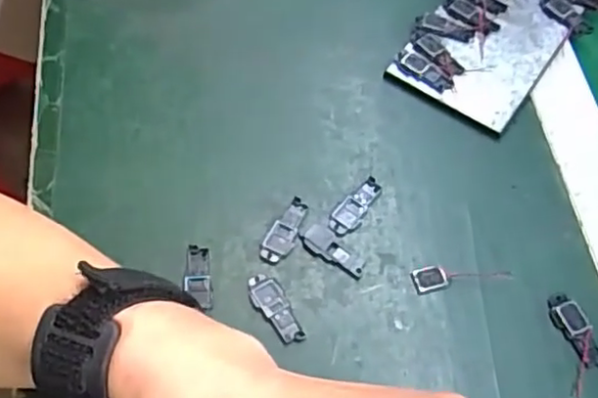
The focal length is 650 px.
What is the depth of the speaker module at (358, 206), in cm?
36.2
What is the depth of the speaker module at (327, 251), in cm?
34.7
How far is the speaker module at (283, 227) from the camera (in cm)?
35.0
